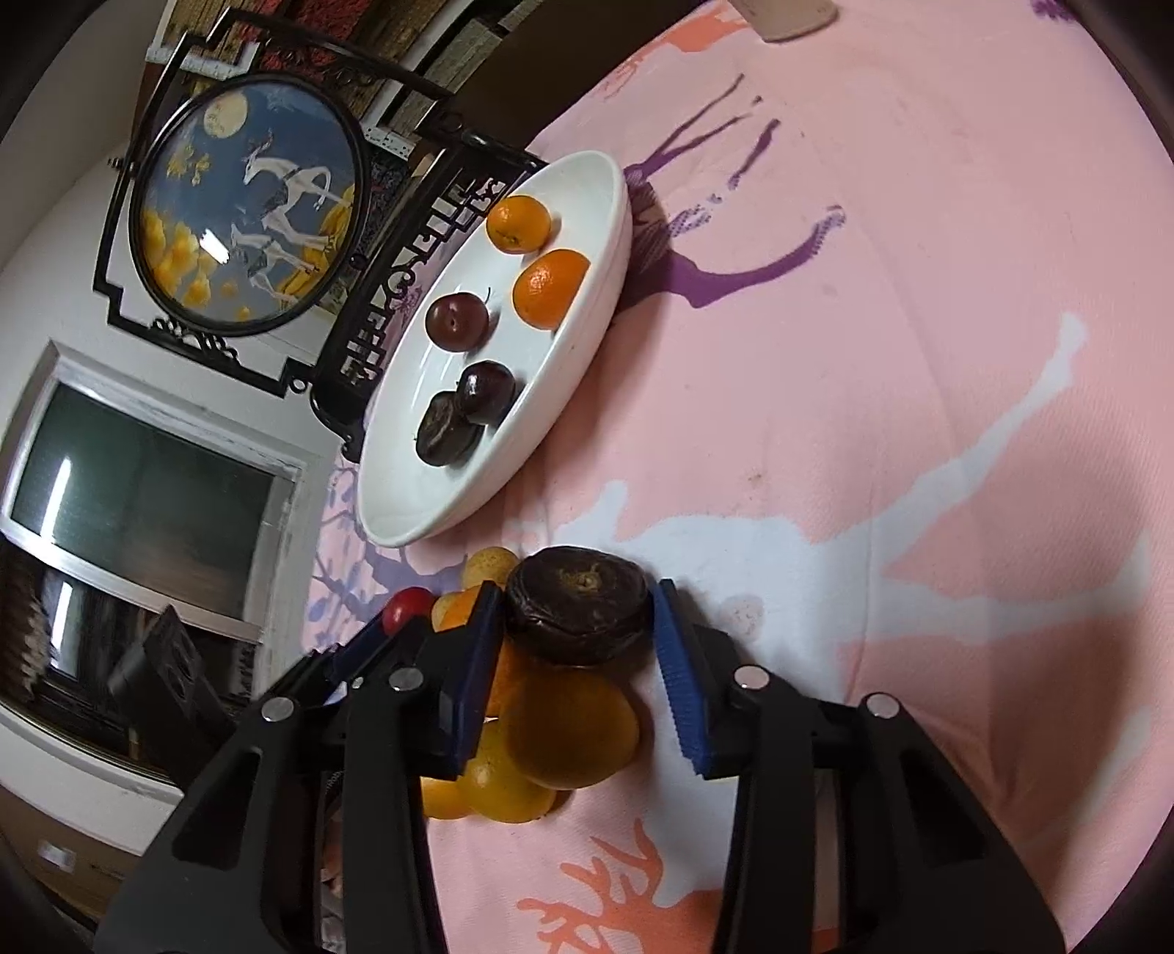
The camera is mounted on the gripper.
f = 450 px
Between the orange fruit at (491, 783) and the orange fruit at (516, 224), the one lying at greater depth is the orange fruit at (516, 224).
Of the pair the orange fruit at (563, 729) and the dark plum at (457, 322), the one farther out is the dark plum.
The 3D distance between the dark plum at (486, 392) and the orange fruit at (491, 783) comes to 0.16 meters.
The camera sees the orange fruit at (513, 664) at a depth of 0.12 meters.
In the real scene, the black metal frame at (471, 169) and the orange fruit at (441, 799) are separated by 0.49 meters, point to point.
